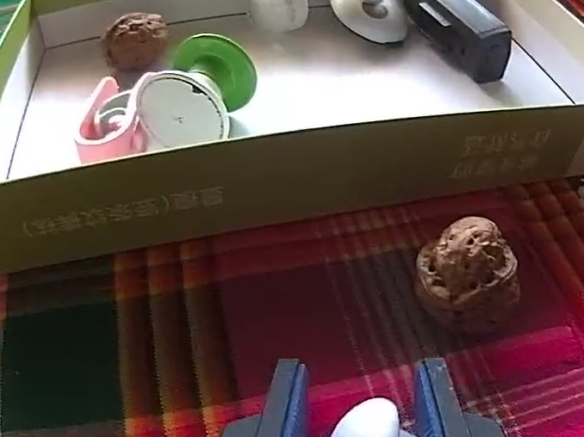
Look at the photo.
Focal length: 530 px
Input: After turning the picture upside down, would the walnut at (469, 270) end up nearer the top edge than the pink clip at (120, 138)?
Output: yes
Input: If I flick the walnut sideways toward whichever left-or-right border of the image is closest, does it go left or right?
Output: right
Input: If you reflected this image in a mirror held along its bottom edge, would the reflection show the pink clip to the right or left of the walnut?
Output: left
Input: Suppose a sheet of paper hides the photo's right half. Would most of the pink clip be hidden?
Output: no
